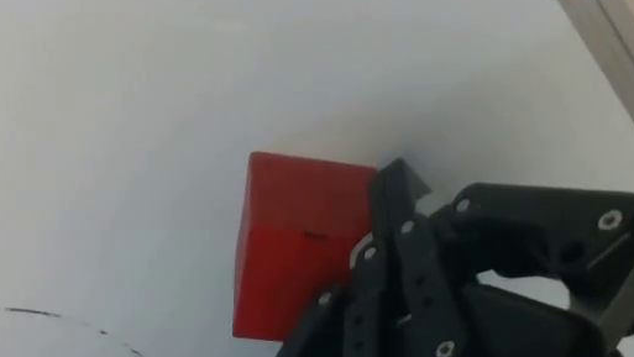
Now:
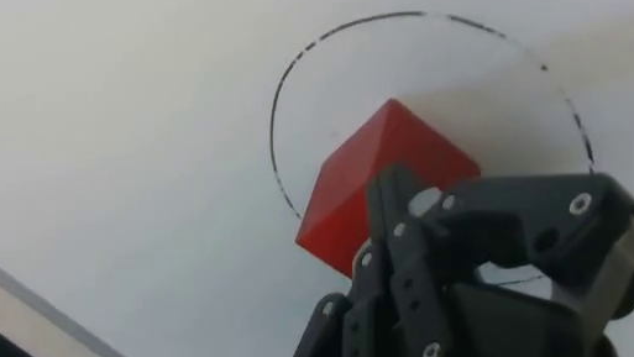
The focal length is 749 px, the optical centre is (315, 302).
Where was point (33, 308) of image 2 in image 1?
out of view
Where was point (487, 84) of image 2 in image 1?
[65, 350]
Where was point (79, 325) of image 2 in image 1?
out of view
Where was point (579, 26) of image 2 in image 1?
[113, 301]
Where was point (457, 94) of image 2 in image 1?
out of view
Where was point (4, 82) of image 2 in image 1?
out of view
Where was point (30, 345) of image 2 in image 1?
out of view
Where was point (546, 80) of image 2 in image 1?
[110, 340]
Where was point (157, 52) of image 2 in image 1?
out of view
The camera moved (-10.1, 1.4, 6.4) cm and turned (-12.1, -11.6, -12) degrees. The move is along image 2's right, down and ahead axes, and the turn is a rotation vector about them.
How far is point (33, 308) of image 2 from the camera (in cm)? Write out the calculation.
Same point in image 1: out of view, so can't triangulate
Depth ≈ 49.5 cm
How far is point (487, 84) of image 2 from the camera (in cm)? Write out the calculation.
Same point in image 1: (65, 350)
Lens distortion: small
Corrected for the turn = (65, 350) rotated by (12.1, 11.6, 12) degrees = (234, 157)
Disparity in x = 234 − 487 = -253 px
Pixels from centre = 234 − 315 = -81 px
Depth = (focal length × move right − pixels from centre × move ahead) / disparity = (749 × (-10.1) − (-81) × 6.4) / (-253) = (-7564.9 − (-518.4)) / (-253) = -7046.5 / (-253) = 27.9 cm
